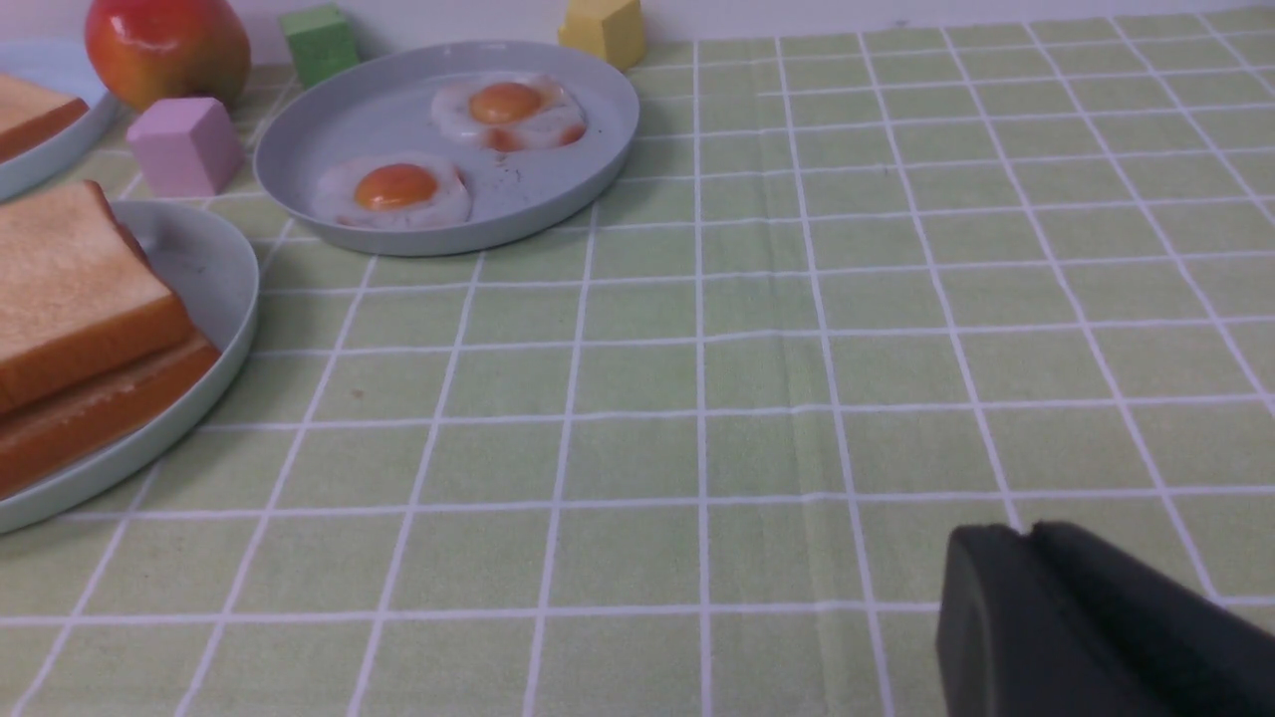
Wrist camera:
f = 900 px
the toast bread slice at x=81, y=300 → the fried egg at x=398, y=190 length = 145mm
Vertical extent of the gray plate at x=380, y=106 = 19mm
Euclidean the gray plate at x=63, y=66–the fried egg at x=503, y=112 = 294mm
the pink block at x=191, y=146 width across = 48mm
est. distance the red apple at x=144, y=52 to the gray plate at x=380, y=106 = 115mm
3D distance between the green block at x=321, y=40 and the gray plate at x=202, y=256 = 178mm
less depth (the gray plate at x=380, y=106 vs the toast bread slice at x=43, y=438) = the toast bread slice
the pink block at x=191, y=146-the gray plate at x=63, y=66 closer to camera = the pink block
